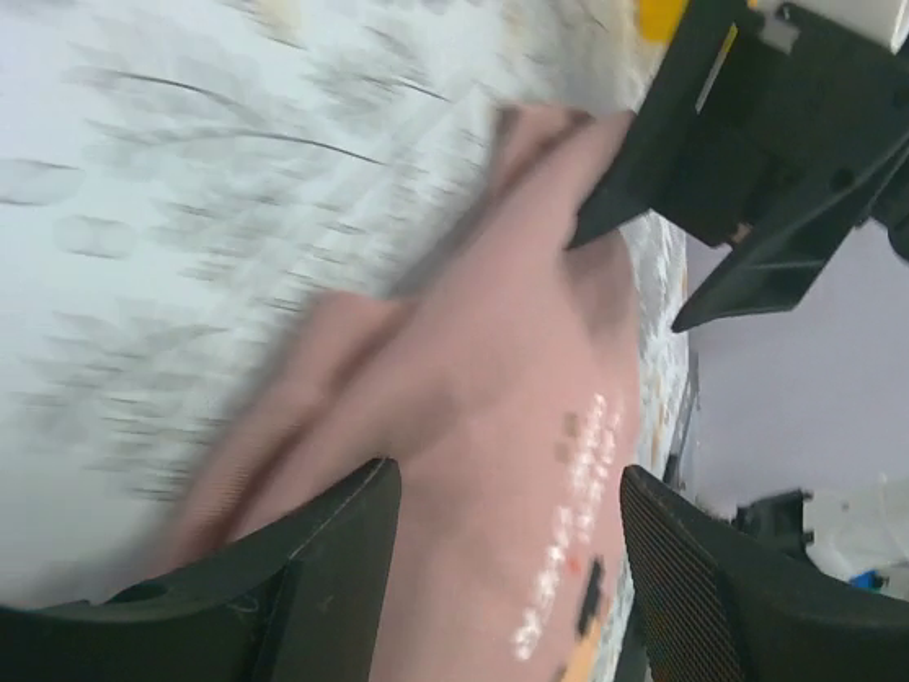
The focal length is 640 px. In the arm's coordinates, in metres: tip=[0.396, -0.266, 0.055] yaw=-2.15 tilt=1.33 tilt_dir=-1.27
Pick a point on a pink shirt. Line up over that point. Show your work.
Pink shirt: at (492, 376)
Going straight down, the gripper lands at: (411, 468)
Offset right in the image ≈ 0.037 m
Offset up in the image ≈ 0.023 m
Image right, in the arm's axes = (cos(yaw), sin(yaw)) = (cos(-2.15), sin(-2.15)) = (-0.547, -0.837)
Image up, in the arm's axes = (-sin(yaw), cos(yaw)) = (0.837, -0.547)
Move = offset right * image right + offset up * image up = 0.037 * (-0.547, -0.837) + 0.023 * (0.837, -0.547) = (-0.001, -0.044) m
Goal = tip + move = (0.396, -0.266) + (-0.001, -0.044) = (0.395, -0.310) m
Distance to move = sqrt((-0.001)^2 + (-0.044)^2) = 0.044 m
Lined up to begin with (within 0.02 m)? 0.044 >= 0.02, so no
